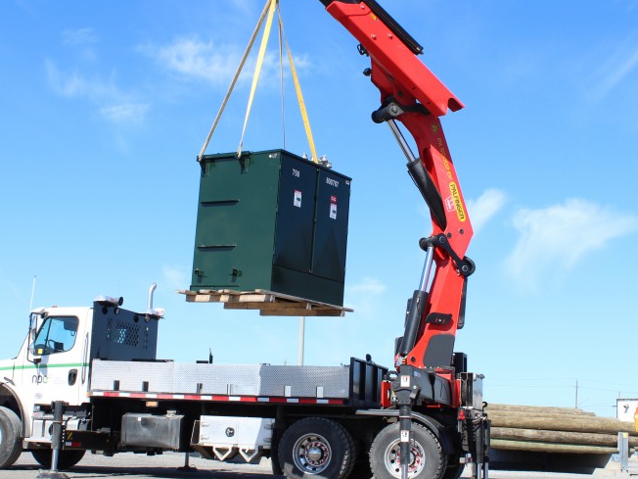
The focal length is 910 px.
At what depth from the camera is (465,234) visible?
1466 cm

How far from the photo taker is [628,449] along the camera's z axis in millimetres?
23312

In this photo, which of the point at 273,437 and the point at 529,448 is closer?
the point at 273,437

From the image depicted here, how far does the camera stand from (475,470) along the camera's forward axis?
45.9 ft

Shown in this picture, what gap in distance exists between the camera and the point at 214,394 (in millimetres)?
14469

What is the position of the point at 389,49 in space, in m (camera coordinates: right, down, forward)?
(1.12, -3.01, 14.46)

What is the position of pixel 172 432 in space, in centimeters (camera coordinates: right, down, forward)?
(-237, 312, 1478)

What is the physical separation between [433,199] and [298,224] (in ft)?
7.24

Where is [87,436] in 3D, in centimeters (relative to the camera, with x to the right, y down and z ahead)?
(-392, 333, 1544)

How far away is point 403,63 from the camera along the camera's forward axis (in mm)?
14504

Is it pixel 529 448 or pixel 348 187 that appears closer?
pixel 348 187

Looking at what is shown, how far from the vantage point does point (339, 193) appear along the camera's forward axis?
15.5 m

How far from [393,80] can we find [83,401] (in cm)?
753

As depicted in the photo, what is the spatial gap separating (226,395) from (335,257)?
2.90 meters

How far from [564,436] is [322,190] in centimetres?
1094

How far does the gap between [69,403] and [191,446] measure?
7.86 ft

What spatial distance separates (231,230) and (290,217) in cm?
94

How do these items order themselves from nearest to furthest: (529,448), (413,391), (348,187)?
1. (413,391)
2. (348,187)
3. (529,448)

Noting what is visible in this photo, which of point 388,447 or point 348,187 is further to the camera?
point 348,187

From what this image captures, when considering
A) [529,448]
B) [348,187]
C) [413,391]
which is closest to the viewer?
[413,391]

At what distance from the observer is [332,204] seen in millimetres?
15351

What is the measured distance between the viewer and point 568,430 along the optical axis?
2260cm

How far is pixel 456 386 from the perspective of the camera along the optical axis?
14024 millimetres
